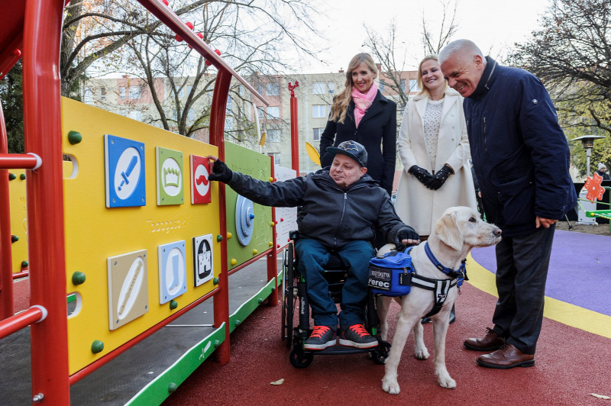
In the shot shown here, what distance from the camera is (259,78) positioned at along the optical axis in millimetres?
17078

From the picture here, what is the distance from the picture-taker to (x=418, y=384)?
279 cm

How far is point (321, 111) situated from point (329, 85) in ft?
13.2

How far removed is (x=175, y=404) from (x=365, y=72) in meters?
3.02

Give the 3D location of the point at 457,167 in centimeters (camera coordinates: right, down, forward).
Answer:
(134, -31, 388)

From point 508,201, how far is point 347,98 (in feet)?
5.63

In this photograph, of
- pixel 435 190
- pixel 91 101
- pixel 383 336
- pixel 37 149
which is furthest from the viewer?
pixel 91 101

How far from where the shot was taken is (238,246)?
360 centimetres

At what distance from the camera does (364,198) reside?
3.35 meters

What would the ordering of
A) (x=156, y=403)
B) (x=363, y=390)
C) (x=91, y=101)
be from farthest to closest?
(x=91, y=101), (x=363, y=390), (x=156, y=403)

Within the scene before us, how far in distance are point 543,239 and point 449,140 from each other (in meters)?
1.30

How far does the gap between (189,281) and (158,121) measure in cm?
2234

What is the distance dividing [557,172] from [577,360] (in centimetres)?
141

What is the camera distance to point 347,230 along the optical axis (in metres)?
3.24

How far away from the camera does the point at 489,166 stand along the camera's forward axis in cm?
312

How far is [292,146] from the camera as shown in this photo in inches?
215

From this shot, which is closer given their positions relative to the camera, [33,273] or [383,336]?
[33,273]

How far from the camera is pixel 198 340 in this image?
2.86 metres

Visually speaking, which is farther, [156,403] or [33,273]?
[156,403]

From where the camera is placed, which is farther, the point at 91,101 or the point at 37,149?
the point at 91,101

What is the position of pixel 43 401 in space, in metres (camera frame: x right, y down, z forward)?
(-0.88, 0.66, 1.46)

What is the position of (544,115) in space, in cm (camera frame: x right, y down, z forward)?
(154, -56, 281)

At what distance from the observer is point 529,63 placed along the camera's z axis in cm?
1655
